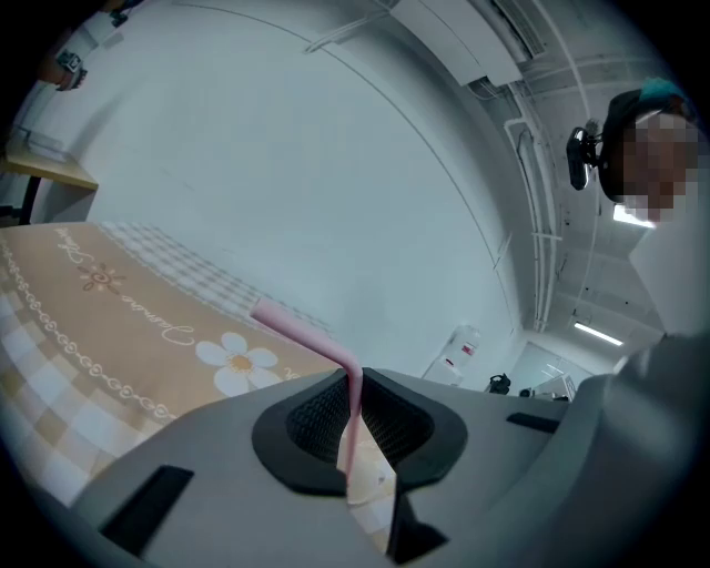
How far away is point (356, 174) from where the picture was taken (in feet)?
2.66

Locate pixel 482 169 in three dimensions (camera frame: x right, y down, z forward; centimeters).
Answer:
(128.1, -117.6, 122.3)

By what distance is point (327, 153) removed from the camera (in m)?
0.72

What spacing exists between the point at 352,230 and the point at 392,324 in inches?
28.03

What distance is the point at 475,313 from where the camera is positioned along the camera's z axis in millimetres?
1674

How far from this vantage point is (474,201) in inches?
49.31

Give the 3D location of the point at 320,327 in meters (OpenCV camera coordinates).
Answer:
(-0.158, 0.194, 0.766)

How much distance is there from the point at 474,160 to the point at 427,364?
2.05 metres

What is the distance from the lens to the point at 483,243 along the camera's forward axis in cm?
144.4

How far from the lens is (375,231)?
942 millimetres

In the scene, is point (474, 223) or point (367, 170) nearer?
point (367, 170)

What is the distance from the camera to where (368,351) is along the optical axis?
1.15m

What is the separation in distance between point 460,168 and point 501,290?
1.75 meters

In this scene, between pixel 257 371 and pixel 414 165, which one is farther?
pixel 414 165

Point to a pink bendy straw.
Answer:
[305,331]

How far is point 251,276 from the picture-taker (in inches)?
28.74

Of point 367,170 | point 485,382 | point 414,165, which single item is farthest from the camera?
point 485,382

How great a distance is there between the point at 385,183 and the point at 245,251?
0.84 metres
